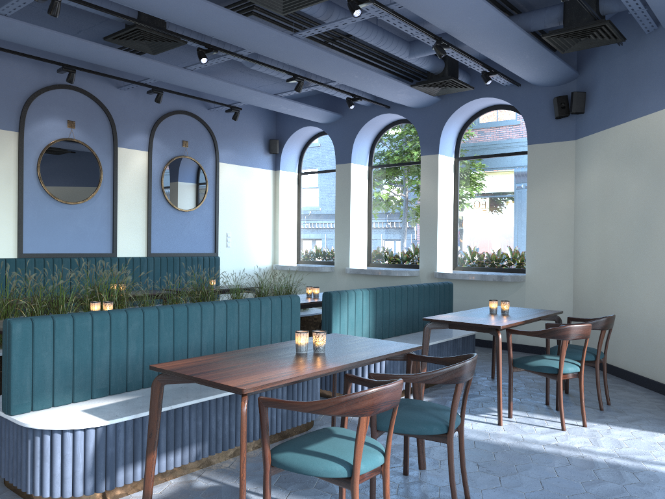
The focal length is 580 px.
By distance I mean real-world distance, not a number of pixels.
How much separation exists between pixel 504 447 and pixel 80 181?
623 cm

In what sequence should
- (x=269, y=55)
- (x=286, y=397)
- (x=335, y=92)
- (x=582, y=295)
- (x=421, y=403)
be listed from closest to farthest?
1. (x=421, y=403)
2. (x=286, y=397)
3. (x=269, y=55)
4. (x=582, y=295)
5. (x=335, y=92)

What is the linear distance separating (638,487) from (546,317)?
202 centimetres

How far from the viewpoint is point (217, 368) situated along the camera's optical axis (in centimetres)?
279

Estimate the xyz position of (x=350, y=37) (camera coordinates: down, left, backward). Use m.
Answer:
(-2.59, -0.22, -7.05)

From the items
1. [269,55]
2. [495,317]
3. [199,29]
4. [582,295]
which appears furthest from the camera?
[582,295]

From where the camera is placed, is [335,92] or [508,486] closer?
[508,486]

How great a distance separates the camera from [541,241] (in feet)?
24.0

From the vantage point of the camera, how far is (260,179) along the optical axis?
10089 millimetres

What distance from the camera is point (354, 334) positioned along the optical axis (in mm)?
5237

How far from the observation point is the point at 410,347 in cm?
341

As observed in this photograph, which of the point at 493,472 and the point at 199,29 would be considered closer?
the point at 493,472

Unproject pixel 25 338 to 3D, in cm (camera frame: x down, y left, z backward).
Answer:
(47, 161, -302)

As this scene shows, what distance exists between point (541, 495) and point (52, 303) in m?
4.42

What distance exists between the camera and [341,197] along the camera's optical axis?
370 inches

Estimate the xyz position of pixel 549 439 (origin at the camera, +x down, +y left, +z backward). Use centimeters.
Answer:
(135, -154, -408)

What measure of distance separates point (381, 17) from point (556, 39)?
1751mm

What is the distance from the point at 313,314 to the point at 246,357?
14.3ft

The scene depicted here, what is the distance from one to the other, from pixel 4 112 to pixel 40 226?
4.65 feet

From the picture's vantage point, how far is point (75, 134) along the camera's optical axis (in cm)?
754

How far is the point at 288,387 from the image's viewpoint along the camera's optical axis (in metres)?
3.98

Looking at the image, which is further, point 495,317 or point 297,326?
point 495,317

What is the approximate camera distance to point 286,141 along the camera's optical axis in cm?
1021
